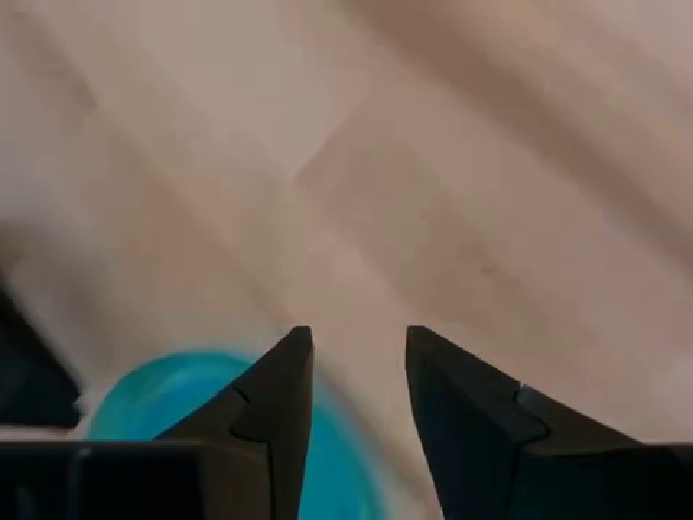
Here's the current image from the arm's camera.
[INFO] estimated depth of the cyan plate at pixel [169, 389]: 8.8 in.
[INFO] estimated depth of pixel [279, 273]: 8.1 in.
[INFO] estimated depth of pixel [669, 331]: 6.7 in.
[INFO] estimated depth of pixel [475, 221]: 7.3 in.
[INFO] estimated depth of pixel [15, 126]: 9.6 in.
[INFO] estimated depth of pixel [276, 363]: 3.2 in.
